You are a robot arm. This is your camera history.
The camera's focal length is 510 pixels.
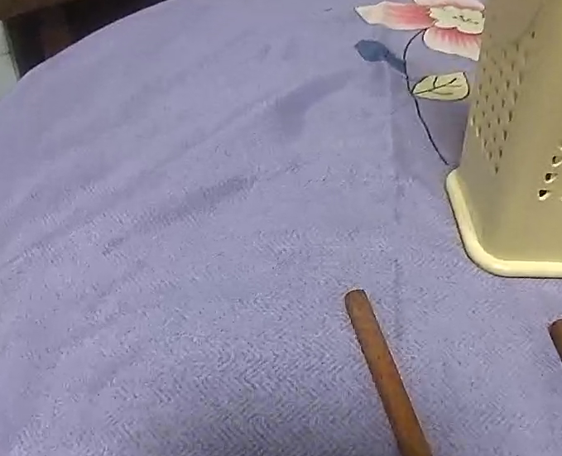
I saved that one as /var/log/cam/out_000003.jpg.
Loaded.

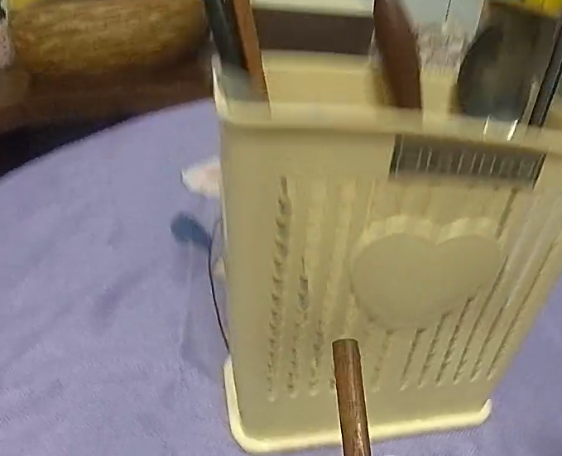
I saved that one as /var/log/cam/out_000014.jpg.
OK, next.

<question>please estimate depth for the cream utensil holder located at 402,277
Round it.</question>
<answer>7 inches</answer>
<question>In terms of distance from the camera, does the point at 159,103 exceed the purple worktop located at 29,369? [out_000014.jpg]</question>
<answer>yes</answer>
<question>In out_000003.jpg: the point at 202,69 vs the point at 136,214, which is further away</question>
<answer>the point at 202,69</answer>
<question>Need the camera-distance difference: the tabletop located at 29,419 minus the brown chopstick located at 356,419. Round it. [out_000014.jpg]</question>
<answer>4 inches</answer>
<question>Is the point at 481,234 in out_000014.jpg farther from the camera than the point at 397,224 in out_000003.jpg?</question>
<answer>no</answer>
